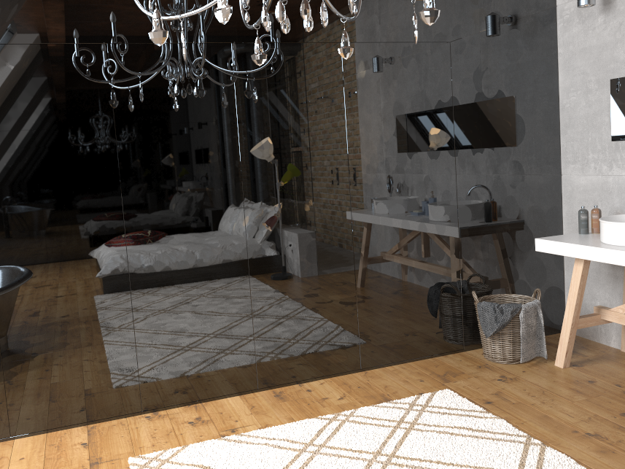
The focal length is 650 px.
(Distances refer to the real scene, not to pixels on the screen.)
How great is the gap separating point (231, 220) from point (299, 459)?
4.50ft

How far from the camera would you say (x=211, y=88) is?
3.54 m

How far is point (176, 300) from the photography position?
11.8ft

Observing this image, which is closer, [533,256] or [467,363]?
[467,363]

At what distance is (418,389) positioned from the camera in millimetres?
3669

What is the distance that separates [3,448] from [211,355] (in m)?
1.13

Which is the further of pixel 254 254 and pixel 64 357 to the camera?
pixel 254 254

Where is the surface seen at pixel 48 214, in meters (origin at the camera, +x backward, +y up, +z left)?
(-3.31, 0.10, 1.35)

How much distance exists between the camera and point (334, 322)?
12.9 feet

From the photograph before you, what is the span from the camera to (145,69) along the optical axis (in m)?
3.41

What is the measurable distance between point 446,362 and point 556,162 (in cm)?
156

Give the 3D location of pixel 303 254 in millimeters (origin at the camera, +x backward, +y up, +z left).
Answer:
(-3822, -120, 56)

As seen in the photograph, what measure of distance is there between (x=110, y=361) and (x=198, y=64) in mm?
1673

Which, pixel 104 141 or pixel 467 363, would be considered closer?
pixel 104 141

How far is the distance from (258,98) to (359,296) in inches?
52.5

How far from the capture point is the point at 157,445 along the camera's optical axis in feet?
10.4

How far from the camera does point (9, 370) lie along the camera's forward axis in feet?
10.9

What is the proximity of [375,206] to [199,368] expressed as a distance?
141cm

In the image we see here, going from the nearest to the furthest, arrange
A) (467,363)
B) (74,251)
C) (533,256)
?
(74,251), (467,363), (533,256)

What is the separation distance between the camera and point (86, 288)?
3.41 metres

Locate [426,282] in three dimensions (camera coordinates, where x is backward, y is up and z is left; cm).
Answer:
(-413, -31, -72)

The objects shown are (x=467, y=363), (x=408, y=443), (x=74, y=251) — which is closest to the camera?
(x=408, y=443)

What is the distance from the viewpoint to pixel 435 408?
3367 mm
